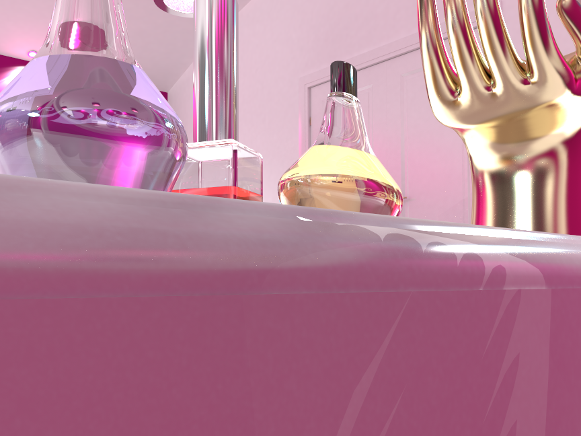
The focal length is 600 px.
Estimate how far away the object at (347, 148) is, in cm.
27.1
